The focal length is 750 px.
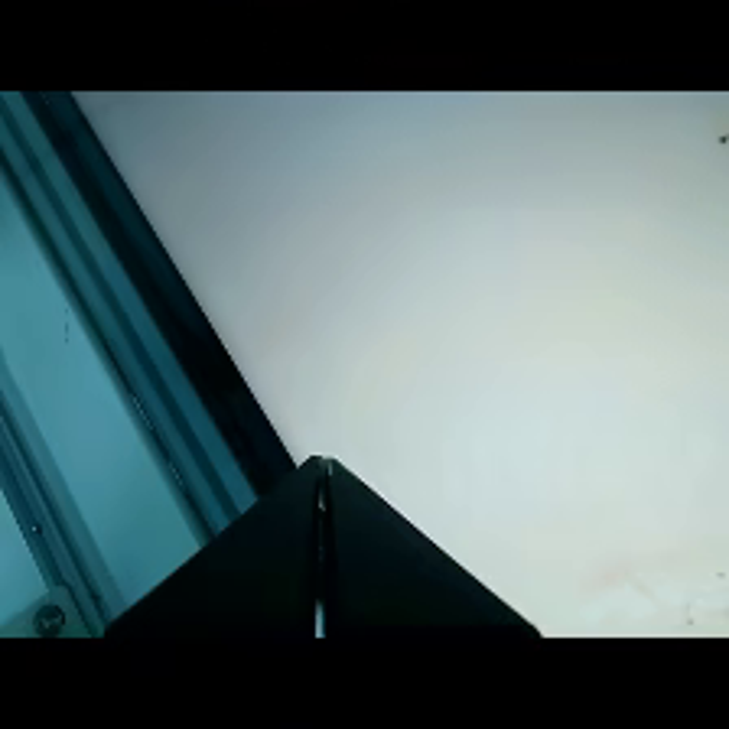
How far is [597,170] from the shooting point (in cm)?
40.9

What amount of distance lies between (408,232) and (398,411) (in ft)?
0.352

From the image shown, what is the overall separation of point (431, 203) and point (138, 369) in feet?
0.700

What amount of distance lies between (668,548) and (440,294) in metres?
0.179

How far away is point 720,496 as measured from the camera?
364mm

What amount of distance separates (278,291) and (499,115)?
165 millimetres

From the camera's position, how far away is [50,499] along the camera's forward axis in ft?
1.624

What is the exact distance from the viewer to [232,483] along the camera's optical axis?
0.453m

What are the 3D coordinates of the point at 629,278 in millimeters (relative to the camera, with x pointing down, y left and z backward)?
(-67, -166, -395)

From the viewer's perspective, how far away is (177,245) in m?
0.500

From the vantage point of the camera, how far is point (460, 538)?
1.328 ft

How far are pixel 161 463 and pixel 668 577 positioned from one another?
29.4 centimetres

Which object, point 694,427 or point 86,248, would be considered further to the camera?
point 86,248

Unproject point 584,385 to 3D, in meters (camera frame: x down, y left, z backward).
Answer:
(-0.010, -0.141, -0.395)

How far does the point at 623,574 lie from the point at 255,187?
31.7 cm

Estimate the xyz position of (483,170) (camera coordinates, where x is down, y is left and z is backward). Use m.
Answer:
(-0.135, -0.096, -0.432)

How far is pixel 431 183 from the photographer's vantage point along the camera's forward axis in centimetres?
44.2

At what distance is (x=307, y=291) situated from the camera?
461 mm

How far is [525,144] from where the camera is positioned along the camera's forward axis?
16.73 inches
